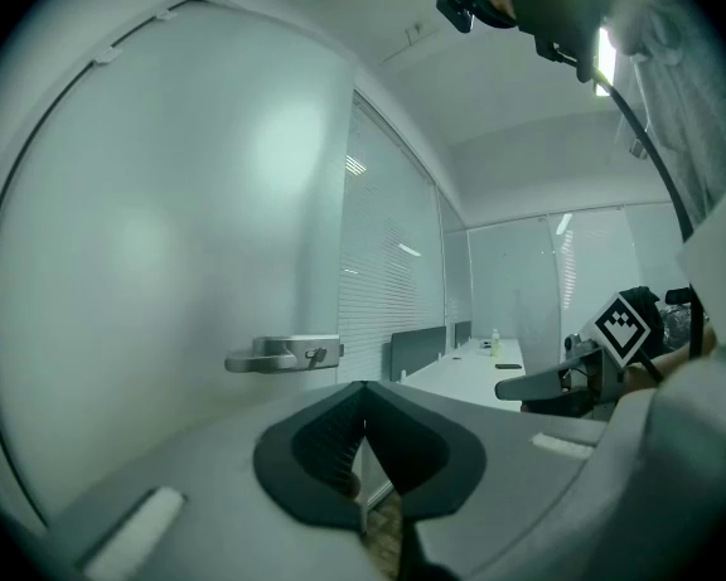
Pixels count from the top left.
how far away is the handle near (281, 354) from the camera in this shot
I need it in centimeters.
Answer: 32.0 centimeters
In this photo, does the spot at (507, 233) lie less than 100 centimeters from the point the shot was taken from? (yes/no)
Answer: no
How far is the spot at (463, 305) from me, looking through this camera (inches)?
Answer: 74.5 inches
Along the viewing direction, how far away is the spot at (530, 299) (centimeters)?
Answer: 181.6 centimeters
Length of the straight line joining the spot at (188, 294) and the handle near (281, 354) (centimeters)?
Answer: 24.3 centimeters
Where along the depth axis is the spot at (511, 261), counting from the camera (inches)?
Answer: 78.8 inches
